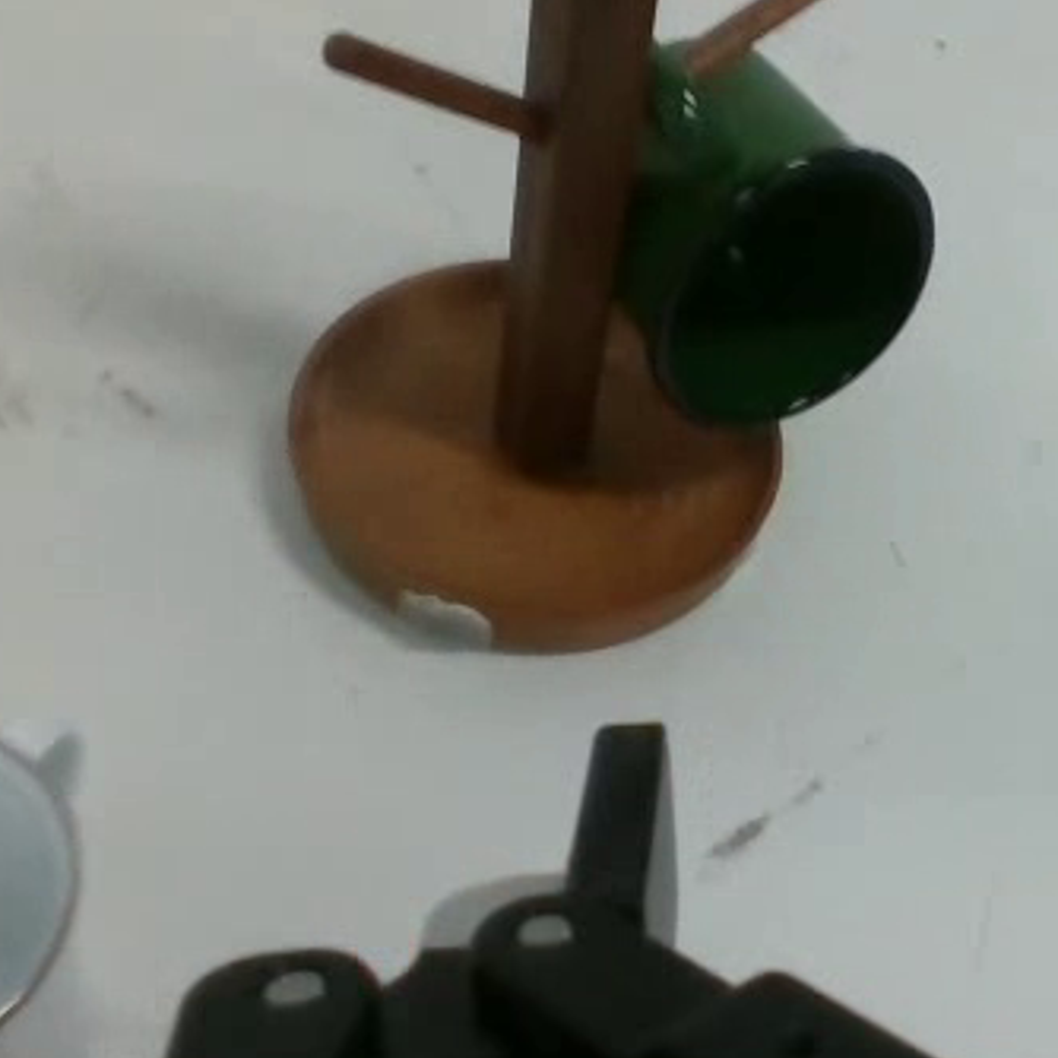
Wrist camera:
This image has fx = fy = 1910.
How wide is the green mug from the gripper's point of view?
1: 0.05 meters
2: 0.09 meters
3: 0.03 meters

2: 0.09 meters

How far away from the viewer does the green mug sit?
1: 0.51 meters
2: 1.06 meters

1: 0.51 meters

